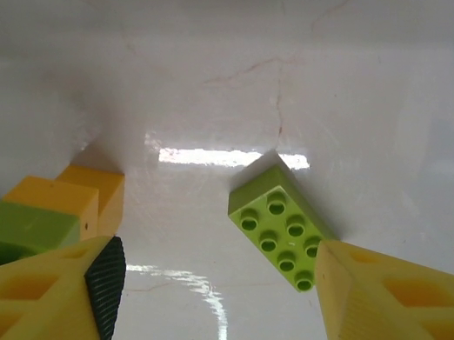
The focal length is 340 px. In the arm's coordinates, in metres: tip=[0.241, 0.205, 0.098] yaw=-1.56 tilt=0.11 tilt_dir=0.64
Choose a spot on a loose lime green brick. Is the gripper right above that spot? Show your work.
Loose lime green brick: at (281, 227)
Going straight down, the gripper lands at: (229, 135)
Offset right in the picture: about 0.027 m
Offset up in the picture: about -0.041 m
Picture right, in the arm's axes = (cos(yaw), sin(yaw)) = (cos(-1.56), sin(-1.56)) = (0.011, -1.000)
Picture up, in the arm's axes = (-sin(yaw), cos(yaw)) = (1.000, 0.011)
Move = offset right * picture right + offset up * picture up = 0.027 * (0.011, -1.000) + (-0.041) * (1.000, 0.011) = (-0.041, -0.027) m
New position = tip + move = (0.241, 0.205) + (-0.041, -0.027) = (0.200, 0.178) m
Distance to move = sqrt((-0.041)^2 + (-0.027)^2) = 0.049 m
Lined up (within 0.02 m)? 0.049 >= 0.02, so no
